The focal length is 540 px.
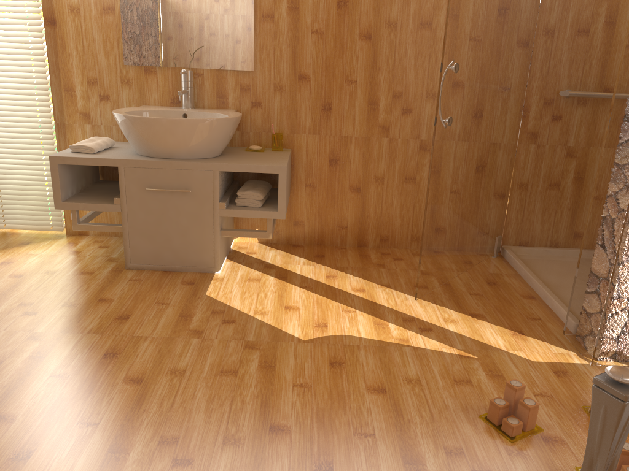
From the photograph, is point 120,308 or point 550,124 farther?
point 550,124

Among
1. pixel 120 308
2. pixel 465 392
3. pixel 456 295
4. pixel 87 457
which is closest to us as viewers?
pixel 87 457

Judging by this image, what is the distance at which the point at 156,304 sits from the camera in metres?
2.42

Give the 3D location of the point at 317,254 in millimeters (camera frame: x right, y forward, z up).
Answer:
(16, 3105, -110)

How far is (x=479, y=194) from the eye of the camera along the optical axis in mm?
2791

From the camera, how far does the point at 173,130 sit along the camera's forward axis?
254 cm

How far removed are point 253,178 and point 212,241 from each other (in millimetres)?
566

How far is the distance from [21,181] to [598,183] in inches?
118

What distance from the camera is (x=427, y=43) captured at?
2.90 m

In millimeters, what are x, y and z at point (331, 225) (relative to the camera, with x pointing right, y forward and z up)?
(100, 3223, 56)

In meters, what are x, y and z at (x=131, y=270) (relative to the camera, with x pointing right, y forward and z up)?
(-0.93, 2.77, -0.18)

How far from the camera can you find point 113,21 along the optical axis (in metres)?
2.87

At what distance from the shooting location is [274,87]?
2.97m

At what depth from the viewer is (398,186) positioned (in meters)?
3.15

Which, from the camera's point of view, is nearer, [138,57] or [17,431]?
[17,431]

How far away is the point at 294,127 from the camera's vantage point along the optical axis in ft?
9.98

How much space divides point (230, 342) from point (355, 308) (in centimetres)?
62

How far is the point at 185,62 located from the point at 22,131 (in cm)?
101

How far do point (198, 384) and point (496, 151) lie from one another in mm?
1913

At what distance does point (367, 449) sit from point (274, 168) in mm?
1439

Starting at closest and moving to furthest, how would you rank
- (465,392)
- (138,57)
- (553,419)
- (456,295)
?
(553,419) < (465,392) < (456,295) < (138,57)

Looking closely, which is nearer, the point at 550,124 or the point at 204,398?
the point at 204,398

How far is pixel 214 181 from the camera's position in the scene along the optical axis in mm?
2632
